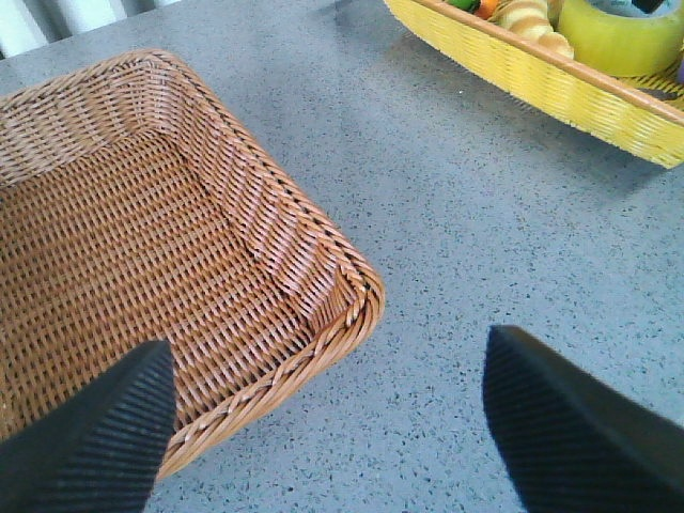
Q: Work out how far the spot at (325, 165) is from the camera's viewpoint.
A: 444 mm.
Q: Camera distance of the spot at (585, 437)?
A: 73 mm.
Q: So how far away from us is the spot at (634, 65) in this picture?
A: 467 mm.
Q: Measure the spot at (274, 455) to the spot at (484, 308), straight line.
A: 159 mm.
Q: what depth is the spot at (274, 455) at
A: 293 mm.
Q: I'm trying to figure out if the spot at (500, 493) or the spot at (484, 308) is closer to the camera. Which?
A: The spot at (500, 493).
